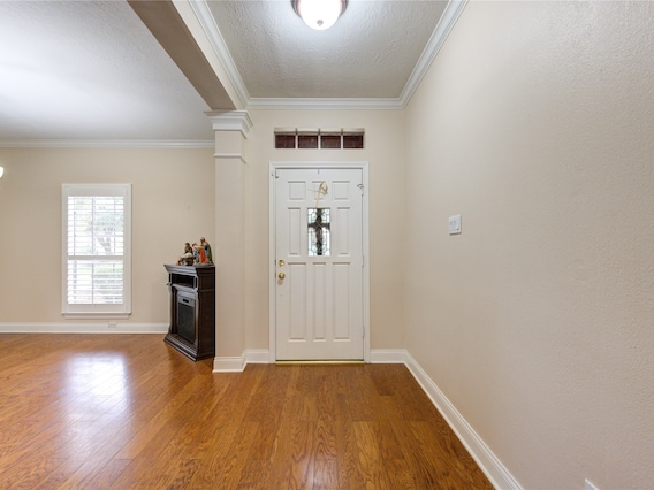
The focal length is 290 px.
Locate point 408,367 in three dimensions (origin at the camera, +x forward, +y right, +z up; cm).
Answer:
(295, 81, -123)

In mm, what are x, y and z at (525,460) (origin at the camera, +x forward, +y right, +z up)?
(1284, 853, -930)

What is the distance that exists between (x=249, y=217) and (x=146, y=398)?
5.93ft

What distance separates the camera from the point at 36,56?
2.31 meters

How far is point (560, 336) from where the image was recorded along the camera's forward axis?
1.10 meters

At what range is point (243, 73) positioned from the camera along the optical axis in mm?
2584

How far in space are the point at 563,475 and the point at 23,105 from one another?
519cm

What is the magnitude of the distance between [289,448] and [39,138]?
207 inches

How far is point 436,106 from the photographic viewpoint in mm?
2248

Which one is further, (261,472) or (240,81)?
(240,81)

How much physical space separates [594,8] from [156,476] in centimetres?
271

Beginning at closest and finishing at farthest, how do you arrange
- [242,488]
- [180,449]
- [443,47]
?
[242,488], [180,449], [443,47]

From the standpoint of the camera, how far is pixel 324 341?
3061mm

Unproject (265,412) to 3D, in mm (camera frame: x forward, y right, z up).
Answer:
(2144, -460, -1237)

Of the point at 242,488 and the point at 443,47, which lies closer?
the point at 242,488

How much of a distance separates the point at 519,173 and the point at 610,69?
47 centimetres

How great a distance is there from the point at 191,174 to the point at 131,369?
8.68 feet

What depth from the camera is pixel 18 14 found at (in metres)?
1.90

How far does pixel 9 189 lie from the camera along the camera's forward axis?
4087 mm

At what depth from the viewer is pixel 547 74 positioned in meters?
1.15

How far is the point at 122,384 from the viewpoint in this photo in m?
2.57

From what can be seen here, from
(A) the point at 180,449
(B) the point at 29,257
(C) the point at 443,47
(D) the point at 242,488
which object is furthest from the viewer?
(B) the point at 29,257

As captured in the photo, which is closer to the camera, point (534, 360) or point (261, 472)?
point (534, 360)
